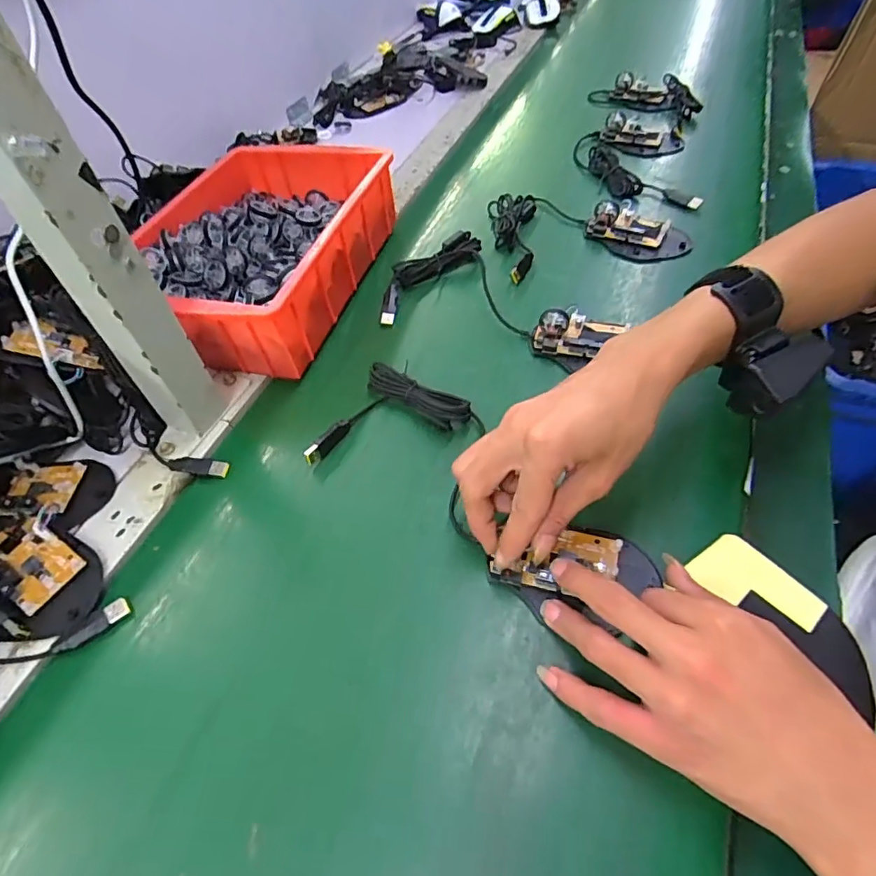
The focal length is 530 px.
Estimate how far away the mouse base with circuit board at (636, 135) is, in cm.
69.7
